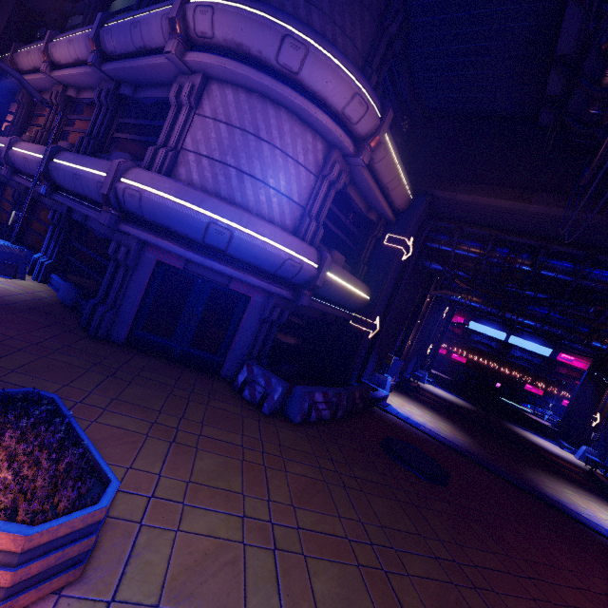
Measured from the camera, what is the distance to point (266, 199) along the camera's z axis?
8.43m

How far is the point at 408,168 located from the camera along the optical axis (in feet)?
43.4

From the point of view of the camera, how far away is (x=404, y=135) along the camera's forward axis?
42.7 ft

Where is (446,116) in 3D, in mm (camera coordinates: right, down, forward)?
(6121, -8033, 13016)

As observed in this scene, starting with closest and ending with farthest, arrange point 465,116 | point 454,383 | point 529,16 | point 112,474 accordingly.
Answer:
point 112,474, point 529,16, point 465,116, point 454,383

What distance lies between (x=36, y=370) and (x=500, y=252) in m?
17.2

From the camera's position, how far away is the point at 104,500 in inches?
113

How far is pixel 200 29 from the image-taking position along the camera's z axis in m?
7.45

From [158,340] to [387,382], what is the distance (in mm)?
11022

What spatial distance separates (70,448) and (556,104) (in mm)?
15166

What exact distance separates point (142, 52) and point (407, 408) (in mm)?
17396

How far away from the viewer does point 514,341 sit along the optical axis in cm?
4000

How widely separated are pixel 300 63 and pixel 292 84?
0.48m

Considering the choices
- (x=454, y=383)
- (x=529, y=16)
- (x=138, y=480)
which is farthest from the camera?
(x=454, y=383)

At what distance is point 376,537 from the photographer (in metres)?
5.18

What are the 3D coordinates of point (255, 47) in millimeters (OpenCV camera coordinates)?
(-1163, -6109, 7227)

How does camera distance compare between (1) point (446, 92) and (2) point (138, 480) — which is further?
(1) point (446, 92)

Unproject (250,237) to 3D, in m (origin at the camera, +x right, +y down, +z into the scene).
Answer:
(-1.33, -1.66, 7.52)

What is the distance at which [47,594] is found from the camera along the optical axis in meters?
2.65

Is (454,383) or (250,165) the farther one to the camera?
(454,383)

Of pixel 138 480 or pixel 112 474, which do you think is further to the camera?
pixel 138 480

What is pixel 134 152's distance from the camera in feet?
33.2

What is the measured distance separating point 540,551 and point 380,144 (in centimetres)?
1130
